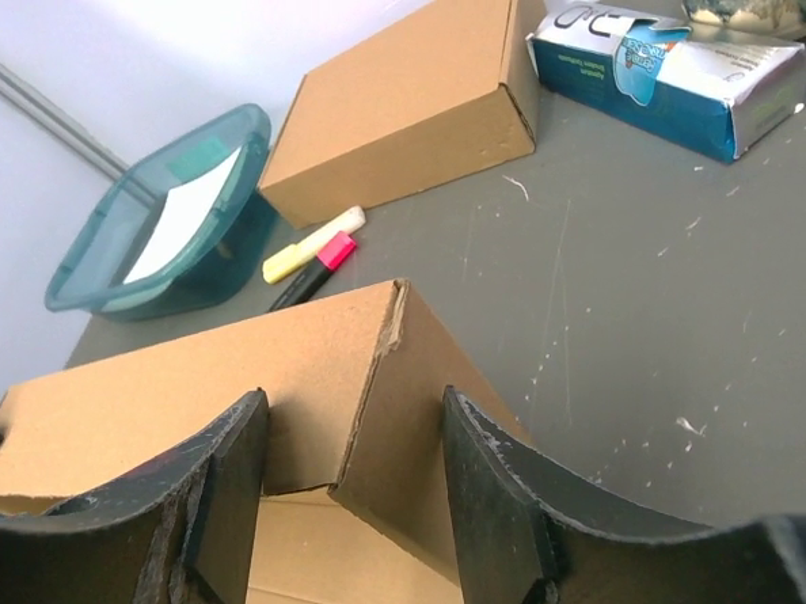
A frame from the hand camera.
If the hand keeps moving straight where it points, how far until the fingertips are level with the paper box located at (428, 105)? I'd say 32.1 cm.
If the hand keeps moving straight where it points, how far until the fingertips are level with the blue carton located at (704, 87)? I'd say 21.0 cm.
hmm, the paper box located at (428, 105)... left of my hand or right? Right, no doubt.
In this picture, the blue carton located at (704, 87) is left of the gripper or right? It's right for the blue carton located at (704, 87).
